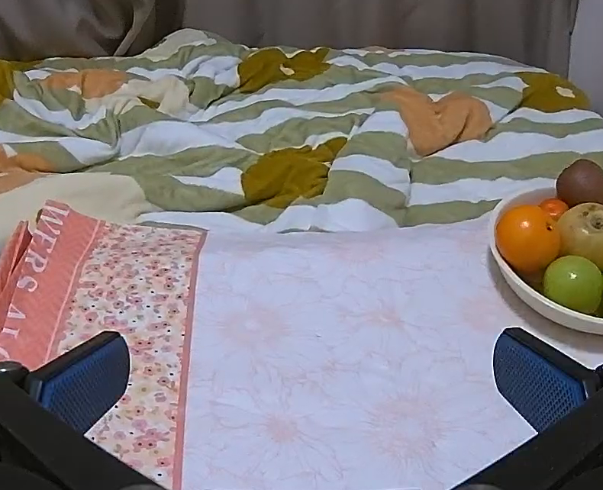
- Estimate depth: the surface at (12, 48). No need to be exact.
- 133 cm
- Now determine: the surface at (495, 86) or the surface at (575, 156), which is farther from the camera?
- The surface at (495, 86)
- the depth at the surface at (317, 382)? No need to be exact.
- 41 cm
